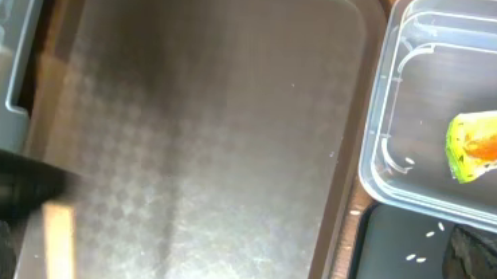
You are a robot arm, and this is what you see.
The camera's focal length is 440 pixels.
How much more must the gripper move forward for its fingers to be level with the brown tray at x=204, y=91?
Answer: 29.2cm
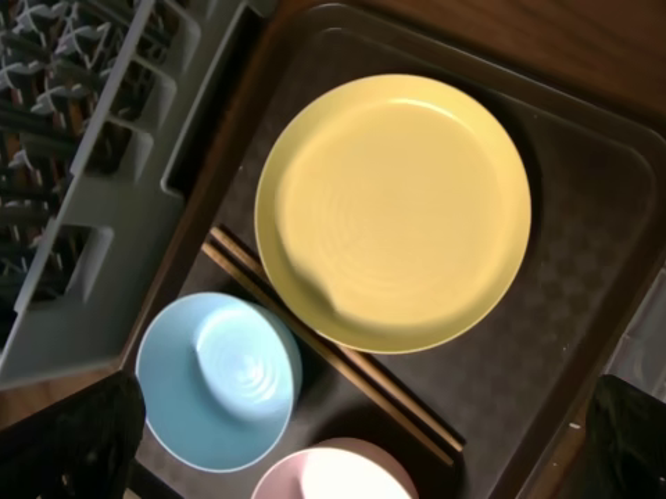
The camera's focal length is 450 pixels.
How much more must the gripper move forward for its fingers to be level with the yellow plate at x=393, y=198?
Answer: 23.1cm
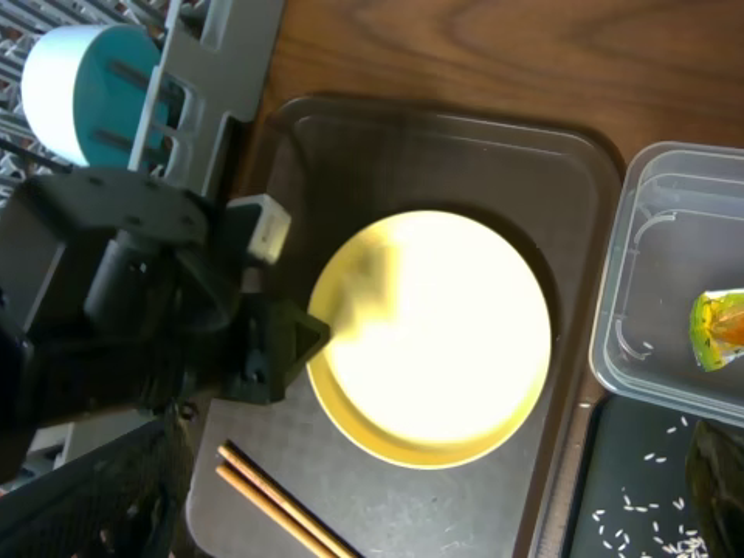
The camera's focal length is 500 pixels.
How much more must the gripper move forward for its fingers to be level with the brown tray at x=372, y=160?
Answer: 34.4cm
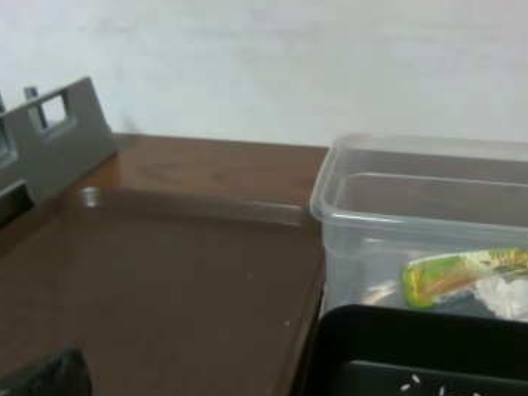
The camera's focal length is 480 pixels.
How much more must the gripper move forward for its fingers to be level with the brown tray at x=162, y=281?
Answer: 26.1cm
